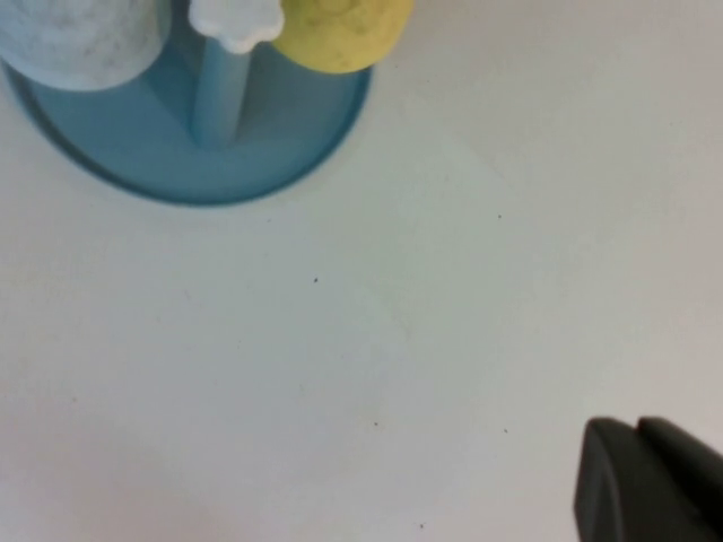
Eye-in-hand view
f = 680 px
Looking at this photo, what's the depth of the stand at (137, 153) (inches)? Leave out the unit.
13.8
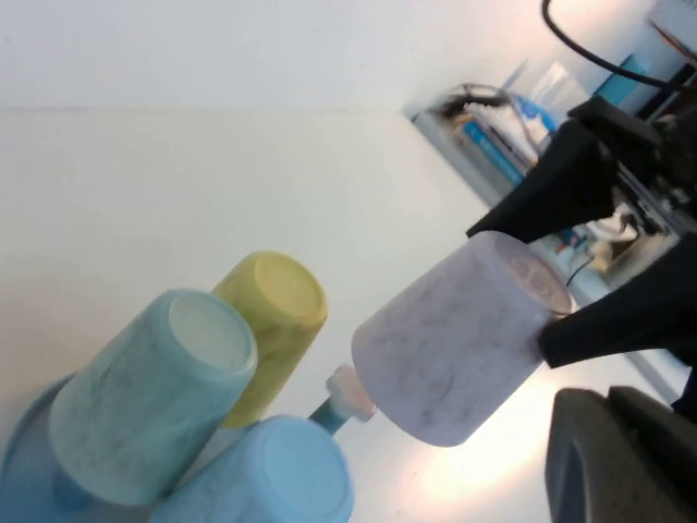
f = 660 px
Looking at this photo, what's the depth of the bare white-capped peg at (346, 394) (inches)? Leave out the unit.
13.1
